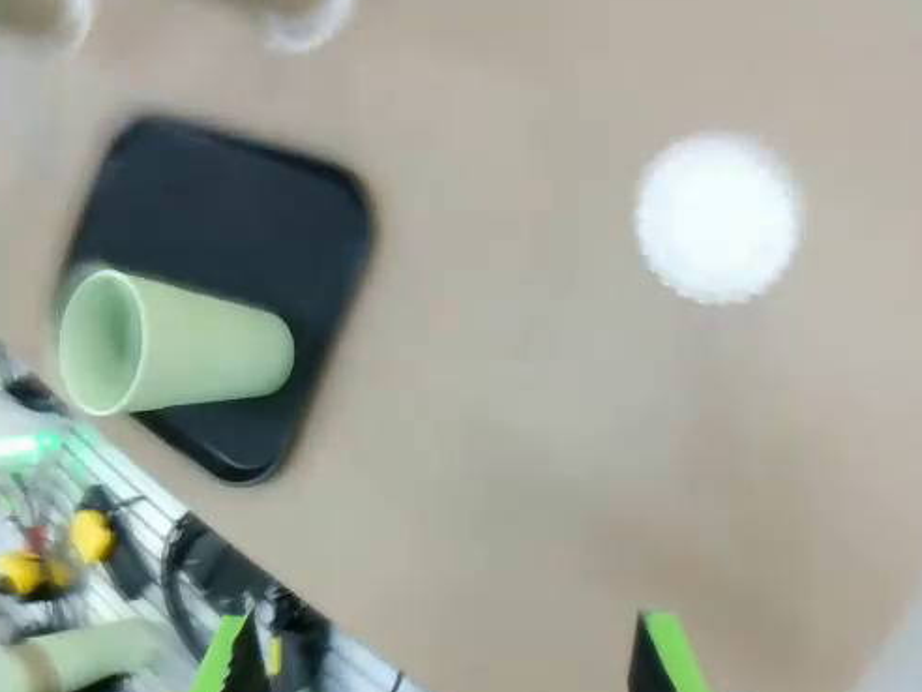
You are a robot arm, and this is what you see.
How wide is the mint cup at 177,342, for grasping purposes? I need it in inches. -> About 3in.
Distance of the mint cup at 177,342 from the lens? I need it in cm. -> About 38cm.
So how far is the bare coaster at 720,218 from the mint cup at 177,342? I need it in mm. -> About 333mm.
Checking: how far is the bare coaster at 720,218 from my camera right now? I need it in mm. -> About 369mm.
